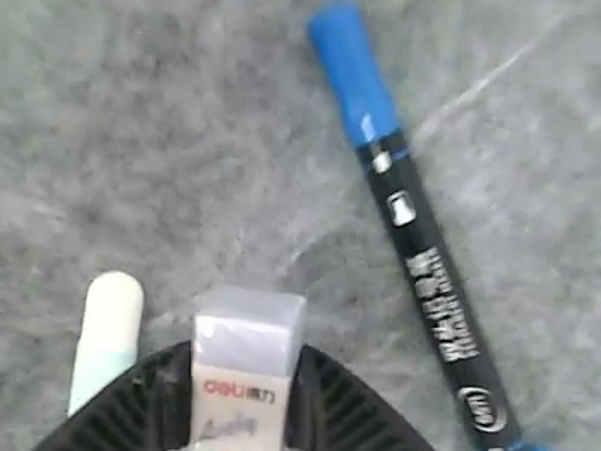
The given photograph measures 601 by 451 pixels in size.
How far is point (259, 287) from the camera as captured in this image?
0.141 m

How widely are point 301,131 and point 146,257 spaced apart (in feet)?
0.134

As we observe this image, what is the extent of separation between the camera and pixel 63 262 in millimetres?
138

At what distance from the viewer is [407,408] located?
0.147m

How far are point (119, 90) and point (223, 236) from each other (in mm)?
35

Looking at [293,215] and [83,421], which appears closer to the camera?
[83,421]

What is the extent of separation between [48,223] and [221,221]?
35 millimetres

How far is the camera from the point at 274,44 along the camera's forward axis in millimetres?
134

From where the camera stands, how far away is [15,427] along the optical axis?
14.3cm

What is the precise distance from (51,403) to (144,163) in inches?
2.17

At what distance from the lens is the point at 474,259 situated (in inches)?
5.63

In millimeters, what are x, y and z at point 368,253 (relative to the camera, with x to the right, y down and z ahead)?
(14, 6, 141)

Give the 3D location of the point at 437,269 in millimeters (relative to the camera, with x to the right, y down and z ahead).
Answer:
(27, 9, 135)

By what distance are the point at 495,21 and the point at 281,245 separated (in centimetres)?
6.1

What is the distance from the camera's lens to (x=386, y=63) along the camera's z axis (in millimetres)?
136

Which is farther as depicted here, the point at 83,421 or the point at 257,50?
the point at 257,50

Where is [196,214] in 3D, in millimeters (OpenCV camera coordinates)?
(-21, -2, 138)

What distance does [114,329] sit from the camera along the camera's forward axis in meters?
0.137

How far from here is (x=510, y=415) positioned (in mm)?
141

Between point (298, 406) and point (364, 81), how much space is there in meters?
0.061
